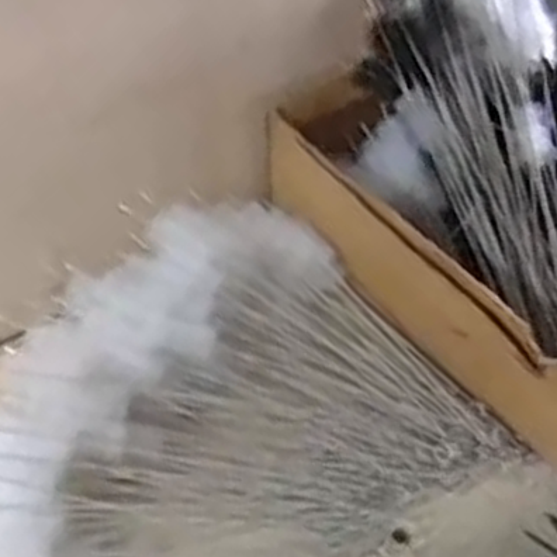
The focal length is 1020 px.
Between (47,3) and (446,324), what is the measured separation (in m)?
0.269

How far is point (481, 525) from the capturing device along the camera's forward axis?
1.753ft

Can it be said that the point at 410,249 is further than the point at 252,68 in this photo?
No

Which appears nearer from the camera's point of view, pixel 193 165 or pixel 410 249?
pixel 410 249

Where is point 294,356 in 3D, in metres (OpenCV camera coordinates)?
(0.009, 0.044, 0.577)

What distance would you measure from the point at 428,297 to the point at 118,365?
174 mm

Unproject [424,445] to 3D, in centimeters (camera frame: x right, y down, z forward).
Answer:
(8.0, 9.1, 55.3)

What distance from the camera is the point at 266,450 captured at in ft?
1.786

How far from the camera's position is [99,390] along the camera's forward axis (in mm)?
539

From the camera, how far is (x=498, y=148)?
0.616 m

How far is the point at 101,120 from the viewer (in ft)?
1.891

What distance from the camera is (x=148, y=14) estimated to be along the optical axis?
22.08 inches

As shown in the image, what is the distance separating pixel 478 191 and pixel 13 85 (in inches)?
10.50

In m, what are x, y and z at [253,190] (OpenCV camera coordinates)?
(-0.016, -0.058, 0.673)

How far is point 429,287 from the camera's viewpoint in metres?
0.556

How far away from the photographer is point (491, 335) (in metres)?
0.523

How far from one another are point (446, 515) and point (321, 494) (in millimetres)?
68

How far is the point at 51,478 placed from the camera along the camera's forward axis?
1.609 feet

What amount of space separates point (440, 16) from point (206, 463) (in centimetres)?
30.6

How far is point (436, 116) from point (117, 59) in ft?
0.631
